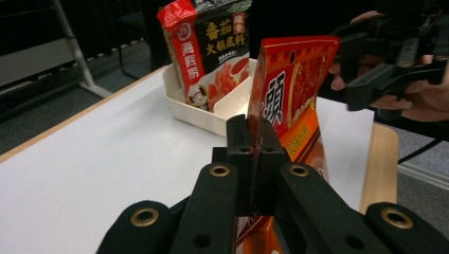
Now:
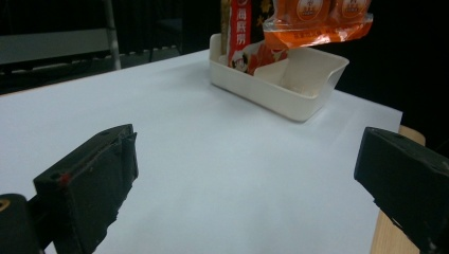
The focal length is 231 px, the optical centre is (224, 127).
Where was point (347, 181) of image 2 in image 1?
hidden
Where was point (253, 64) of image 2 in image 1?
[213, 93]
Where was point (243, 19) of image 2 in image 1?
[190, 53]
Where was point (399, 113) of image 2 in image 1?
[371, 112]
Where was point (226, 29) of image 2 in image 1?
[176, 62]
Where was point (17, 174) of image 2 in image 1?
out of view
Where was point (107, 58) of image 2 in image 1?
[75, 66]
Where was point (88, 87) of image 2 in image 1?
[42, 154]
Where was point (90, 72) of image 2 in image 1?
[60, 86]
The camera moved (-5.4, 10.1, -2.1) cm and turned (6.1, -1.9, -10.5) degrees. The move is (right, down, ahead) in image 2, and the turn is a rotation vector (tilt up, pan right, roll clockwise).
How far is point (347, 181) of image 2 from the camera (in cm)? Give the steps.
Same point in image 1: hidden, so can't triangulate
Depth by eye ≈ 28.6 cm
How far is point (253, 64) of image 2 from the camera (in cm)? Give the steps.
Same point in image 1: (213, 93)
Lens distortion: small
With the camera's turn undone = (213, 93) rotated by (-6.1, 1.9, 10.5) degrees = (225, 117)
Parallax in y = 117 − 64 = 53 px
Pixels from centre = 117 − 127 = -10 px
Depth = (focal length × move down − pixels from centre × move ahead) ÷ parallax = (231 × 10.1 − (-10) × (-2.1)) ÷ 53 = (2333.1 − 21) ÷ 53 = 2312.1 ÷ 53 = 43.6 cm
